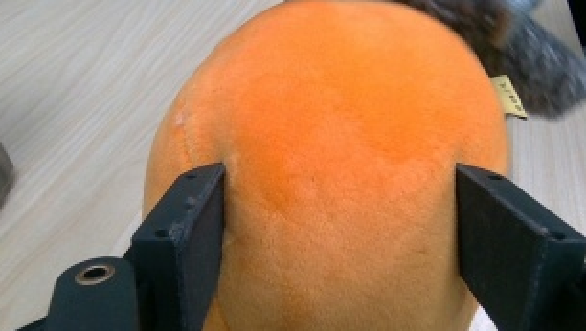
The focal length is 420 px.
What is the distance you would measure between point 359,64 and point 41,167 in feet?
0.727

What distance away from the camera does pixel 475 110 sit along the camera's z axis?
0.310ft

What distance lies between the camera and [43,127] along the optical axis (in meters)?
0.271

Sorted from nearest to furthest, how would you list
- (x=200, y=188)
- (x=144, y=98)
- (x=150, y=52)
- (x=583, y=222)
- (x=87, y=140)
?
(x=200, y=188)
(x=583, y=222)
(x=87, y=140)
(x=144, y=98)
(x=150, y=52)

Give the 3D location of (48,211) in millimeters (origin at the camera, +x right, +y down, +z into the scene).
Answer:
(-127, 24, 218)

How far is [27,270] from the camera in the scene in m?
0.193

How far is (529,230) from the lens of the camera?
6.6 centimetres

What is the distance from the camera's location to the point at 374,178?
8.4 centimetres

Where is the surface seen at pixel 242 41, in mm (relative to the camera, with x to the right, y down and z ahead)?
(-12, -30, 100)

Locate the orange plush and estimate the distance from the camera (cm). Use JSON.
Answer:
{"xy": [336, 129], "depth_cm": 8.7}

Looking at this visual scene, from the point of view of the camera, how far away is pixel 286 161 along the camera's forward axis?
8.5 cm

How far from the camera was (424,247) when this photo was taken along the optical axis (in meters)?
0.083

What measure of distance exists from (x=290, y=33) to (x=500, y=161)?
0.192ft

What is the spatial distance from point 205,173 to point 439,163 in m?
0.049

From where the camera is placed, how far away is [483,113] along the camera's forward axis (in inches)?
3.76

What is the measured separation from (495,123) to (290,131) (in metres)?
0.050

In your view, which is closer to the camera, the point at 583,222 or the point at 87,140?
the point at 583,222

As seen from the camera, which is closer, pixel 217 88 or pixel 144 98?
pixel 217 88
